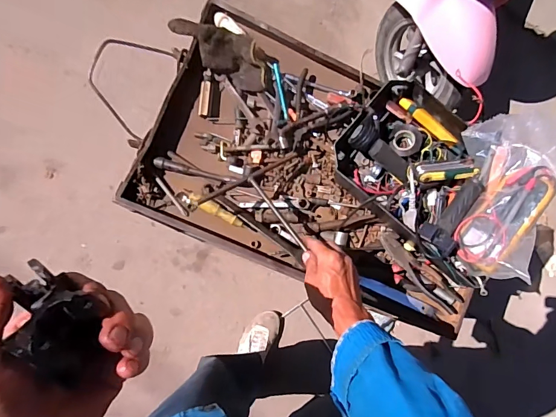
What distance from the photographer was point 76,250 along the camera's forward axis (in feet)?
4.596

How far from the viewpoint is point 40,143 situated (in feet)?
4.734

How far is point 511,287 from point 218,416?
1.164 meters

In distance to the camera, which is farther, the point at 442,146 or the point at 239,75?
the point at 239,75

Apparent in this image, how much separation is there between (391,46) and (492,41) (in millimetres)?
353

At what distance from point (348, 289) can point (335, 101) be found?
385 millimetres

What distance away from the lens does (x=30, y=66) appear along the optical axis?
1485mm

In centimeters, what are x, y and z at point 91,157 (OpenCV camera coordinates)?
(-57.3, -14.7, 140.8)

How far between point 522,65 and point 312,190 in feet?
4.006

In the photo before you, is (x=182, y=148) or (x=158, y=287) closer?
(x=182, y=148)

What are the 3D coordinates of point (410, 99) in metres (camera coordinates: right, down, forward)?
(0.235, -0.185, 0.680)

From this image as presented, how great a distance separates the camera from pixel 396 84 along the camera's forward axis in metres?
0.677

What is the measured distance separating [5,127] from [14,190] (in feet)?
0.680

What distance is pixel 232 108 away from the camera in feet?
2.523

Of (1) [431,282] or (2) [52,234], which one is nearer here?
(1) [431,282]

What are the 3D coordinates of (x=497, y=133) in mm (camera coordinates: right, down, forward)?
(363, -123, 611)

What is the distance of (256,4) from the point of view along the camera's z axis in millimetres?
1552

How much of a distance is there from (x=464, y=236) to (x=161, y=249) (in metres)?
1.051

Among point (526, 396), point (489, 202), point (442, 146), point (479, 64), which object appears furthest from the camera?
point (526, 396)

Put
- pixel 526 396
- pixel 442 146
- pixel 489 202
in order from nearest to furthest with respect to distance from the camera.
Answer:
pixel 489 202, pixel 442 146, pixel 526 396

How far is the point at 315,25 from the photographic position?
1529 mm

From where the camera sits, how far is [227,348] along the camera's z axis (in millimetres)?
1305

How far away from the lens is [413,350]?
4.130ft
